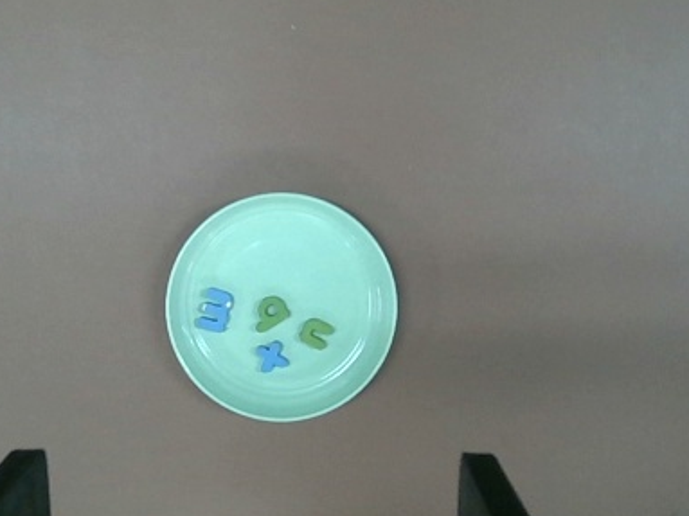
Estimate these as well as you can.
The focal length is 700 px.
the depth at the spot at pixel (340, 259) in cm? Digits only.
62.4

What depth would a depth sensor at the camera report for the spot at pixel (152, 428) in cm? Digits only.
63.1

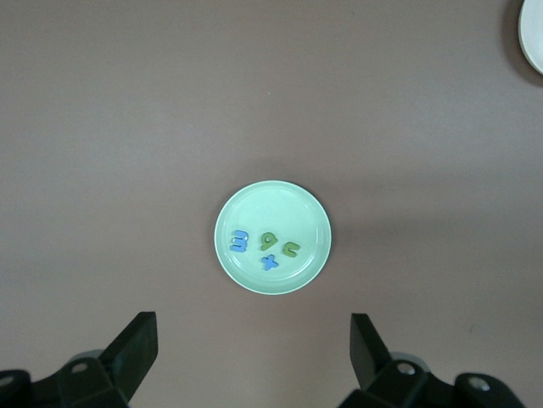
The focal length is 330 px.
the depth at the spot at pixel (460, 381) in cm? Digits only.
9.8

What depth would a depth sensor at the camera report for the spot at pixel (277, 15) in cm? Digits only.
53.7

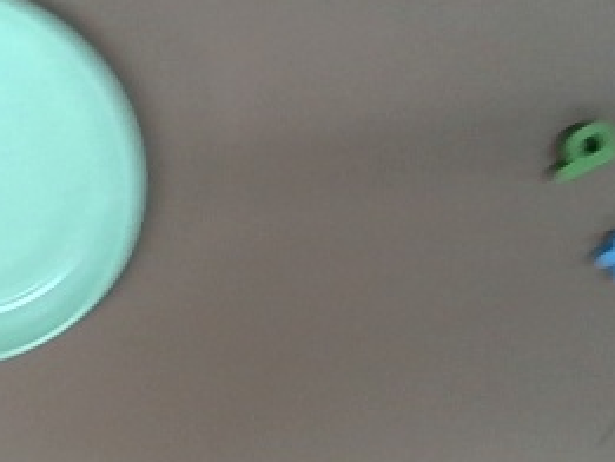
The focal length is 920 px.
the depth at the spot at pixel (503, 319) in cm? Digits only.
54.5

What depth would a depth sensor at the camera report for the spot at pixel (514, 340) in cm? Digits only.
55.0

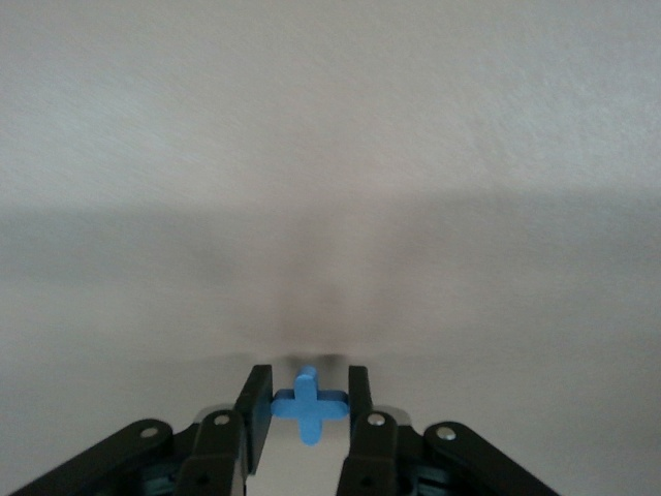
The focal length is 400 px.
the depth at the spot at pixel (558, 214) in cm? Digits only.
15.8

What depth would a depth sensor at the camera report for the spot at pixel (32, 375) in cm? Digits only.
17.6

